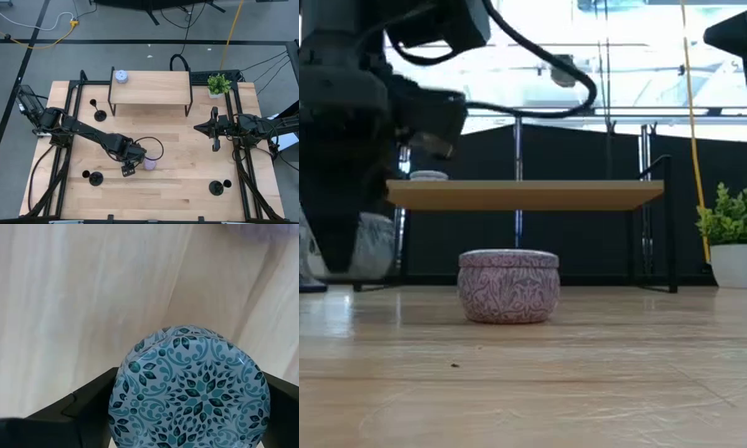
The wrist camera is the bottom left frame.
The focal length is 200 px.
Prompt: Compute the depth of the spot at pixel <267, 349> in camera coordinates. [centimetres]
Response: I'd say 13.6 cm.

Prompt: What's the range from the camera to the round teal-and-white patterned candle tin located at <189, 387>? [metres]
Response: Roughly 0.072 m from the viewpoint.

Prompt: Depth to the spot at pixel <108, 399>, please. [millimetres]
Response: Depth: 82 mm.

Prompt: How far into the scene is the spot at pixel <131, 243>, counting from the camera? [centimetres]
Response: The spot at pixel <131, 243> sits about 11.7 cm away.

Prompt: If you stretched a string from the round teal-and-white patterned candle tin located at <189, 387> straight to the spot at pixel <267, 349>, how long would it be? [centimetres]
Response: Approximately 9.4 cm.

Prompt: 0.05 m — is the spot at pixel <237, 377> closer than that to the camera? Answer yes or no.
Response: no

